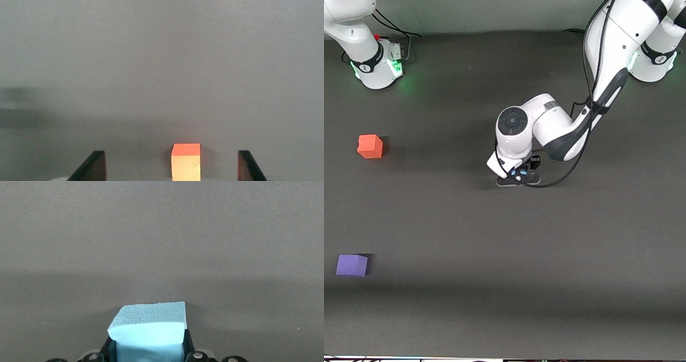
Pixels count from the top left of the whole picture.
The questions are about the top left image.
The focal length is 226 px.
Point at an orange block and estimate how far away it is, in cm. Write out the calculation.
Location: (186, 163)
Edge pixels: (170, 163), (200, 163)
Size in the image = 200 - 170 = 30 px
True size ≈ 6.2 cm
Distance = focal length × true size / size in the image = 226 × 6.2 / 30 = 46.7 cm
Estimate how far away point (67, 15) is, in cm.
50.7
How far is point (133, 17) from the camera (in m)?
0.50
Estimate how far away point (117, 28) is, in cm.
50.4
